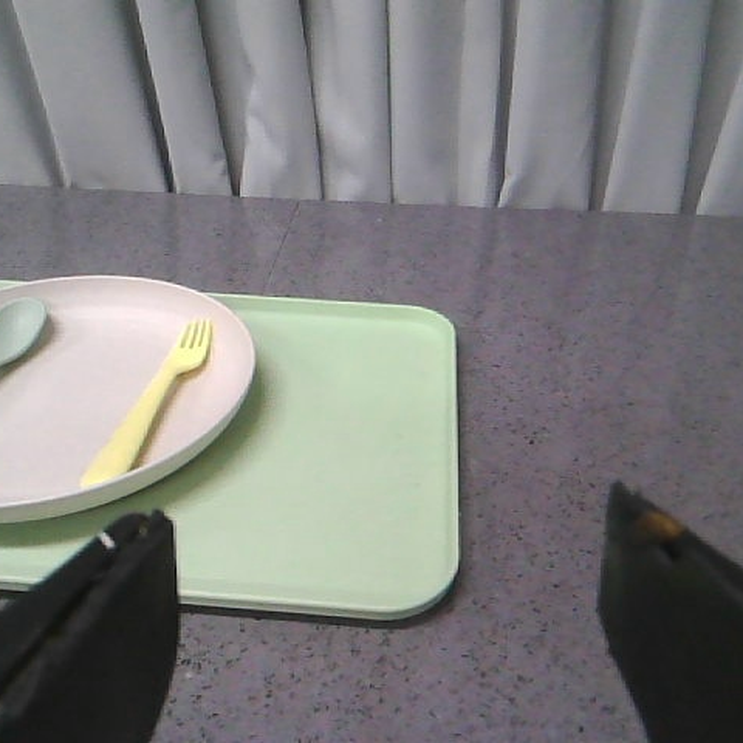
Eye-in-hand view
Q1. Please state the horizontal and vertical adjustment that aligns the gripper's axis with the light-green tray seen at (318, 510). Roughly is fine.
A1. 3 cm left, 14 cm down

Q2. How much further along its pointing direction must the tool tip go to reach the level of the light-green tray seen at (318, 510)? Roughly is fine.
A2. 23 cm

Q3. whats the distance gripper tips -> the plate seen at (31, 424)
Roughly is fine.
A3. 37 cm

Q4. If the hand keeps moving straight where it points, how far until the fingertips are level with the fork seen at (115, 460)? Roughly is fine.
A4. 25 cm

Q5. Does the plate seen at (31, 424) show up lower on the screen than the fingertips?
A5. no

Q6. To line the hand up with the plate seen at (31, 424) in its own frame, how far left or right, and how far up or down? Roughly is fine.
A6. 20 cm left, 12 cm down

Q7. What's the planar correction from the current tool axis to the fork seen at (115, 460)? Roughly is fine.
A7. 14 cm left, 12 cm down

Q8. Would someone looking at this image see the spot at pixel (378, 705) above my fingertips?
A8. no

